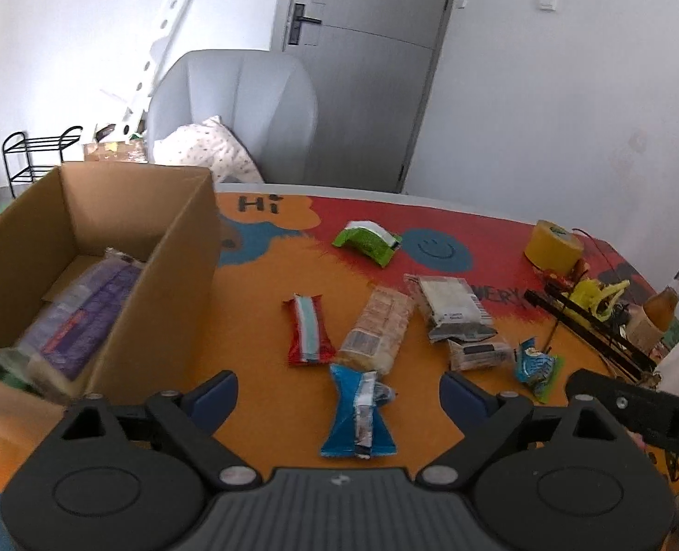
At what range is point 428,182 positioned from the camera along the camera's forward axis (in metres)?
1.779

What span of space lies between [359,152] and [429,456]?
1.951 meters

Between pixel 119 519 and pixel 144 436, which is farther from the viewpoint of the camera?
pixel 144 436

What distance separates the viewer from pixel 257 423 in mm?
204

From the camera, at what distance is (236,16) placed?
1.339 metres

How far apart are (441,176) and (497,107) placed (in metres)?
0.524

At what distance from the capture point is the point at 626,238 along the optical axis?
0.621 metres

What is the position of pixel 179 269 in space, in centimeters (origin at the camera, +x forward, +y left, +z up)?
(18.7, 9.4, 0.5)

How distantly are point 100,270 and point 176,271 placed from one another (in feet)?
0.220

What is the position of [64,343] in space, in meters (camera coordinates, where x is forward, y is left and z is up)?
(0.138, 0.148, -0.034)

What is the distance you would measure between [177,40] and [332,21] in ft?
2.677

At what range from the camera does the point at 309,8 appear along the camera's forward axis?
1.370 m

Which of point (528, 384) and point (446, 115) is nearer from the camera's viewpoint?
point (528, 384)

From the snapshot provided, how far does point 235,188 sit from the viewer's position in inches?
17.91

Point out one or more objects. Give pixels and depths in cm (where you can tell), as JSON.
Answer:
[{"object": "clear cracker pack", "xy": [379, 327]}, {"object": "blue packet", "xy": [359, 415], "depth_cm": 19.0}, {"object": "green packet", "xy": [366, 240], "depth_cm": 36.1}, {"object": "cardboard box", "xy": [172, 279], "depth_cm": 17.7}, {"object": "grey armchair", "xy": [236, 113], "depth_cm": 89.7}]

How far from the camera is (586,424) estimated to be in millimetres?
74

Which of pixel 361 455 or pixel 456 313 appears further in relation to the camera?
pixel 456 313

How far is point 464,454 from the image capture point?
64 mm
